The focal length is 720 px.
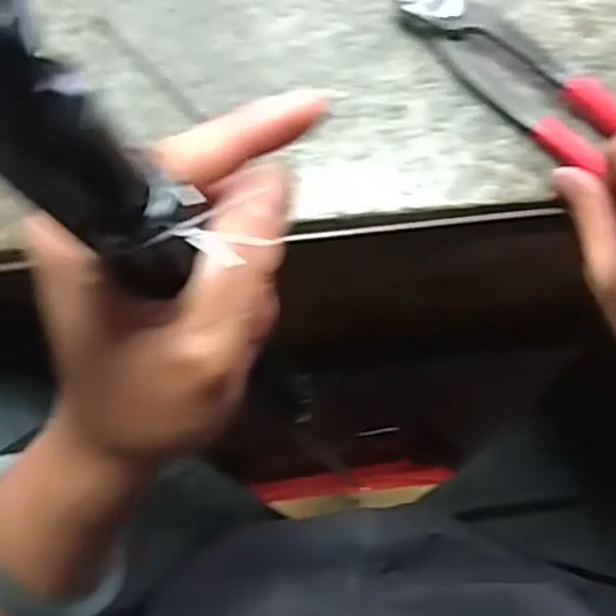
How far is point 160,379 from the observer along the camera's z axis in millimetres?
196

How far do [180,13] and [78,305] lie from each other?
24.0cm

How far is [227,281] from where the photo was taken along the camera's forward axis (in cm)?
19.4

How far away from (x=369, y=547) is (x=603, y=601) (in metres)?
0.175

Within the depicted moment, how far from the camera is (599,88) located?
1.192 feet

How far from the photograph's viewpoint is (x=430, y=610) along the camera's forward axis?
34.2 cm

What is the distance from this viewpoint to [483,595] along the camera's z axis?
344 mm

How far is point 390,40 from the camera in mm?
381

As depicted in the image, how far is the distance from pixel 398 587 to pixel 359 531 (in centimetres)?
4.8

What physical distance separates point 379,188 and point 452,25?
85 mm

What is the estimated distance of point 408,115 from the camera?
373mm

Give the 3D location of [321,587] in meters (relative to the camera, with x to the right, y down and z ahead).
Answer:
(0.008, 0.150, 0.370)

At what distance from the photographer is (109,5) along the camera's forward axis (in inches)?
15.36

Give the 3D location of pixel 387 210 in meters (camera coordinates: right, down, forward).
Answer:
(0.040, -0.046, 0.363)

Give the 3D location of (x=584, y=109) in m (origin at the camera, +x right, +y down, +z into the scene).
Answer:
(0.137, -0.095, 0.364)

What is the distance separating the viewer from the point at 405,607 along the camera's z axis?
0.347m
